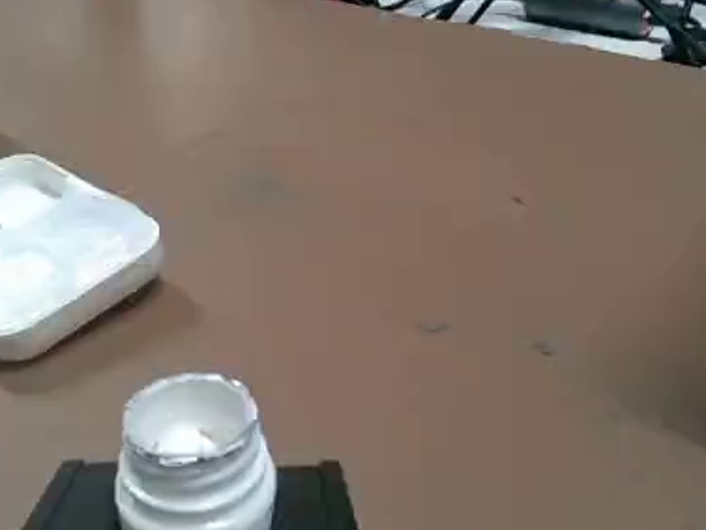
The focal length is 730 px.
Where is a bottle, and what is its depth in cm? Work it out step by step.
Position in the image: (193, 469)
Edges: (120, 519), (270, 519)
Apparent size = 270 − 120 = 150 px
Physical size ≈ 2.6 cm
Distance from the camera = focal length × physical size ÷ apparent size = 730 × 2.6 ÷ 150 = 12.7 cm
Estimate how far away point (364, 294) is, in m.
0.264
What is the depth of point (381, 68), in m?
0.472
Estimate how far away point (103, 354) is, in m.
0.241
